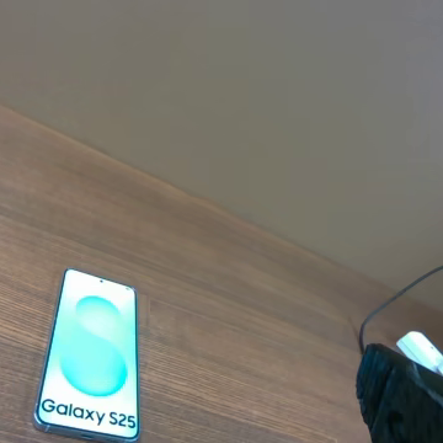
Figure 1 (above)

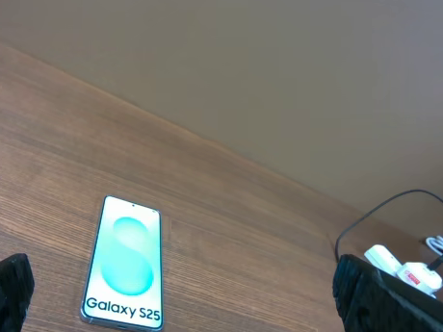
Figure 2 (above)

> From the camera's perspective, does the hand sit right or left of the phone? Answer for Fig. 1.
right
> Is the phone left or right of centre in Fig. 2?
left
